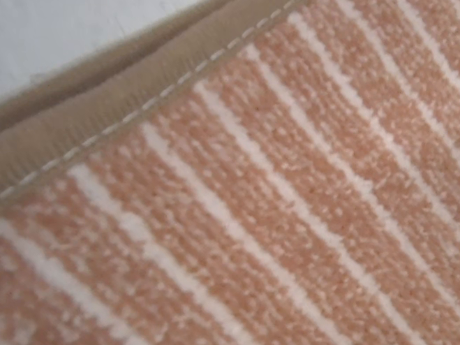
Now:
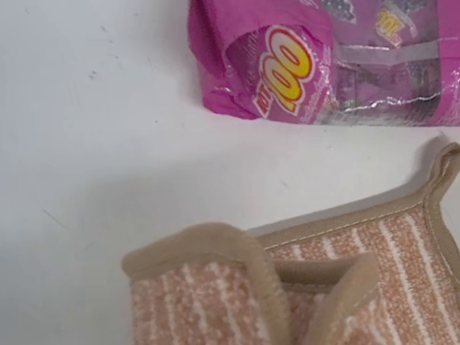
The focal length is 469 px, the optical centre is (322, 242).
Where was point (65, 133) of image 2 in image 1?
out of view
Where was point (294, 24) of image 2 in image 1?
out of view
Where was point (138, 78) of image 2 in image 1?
out of view
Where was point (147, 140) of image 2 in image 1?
out of view
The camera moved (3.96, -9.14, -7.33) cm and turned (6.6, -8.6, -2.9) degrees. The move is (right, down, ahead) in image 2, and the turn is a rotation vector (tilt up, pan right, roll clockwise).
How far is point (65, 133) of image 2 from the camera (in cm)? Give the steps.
In image 1: out of view, so can't triangulate
Estimated depth ~ 19.5 cm
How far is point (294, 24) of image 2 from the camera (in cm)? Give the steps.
In image 1: out of view, so can't triangulate
Estimated depth ~ 18.0 cm
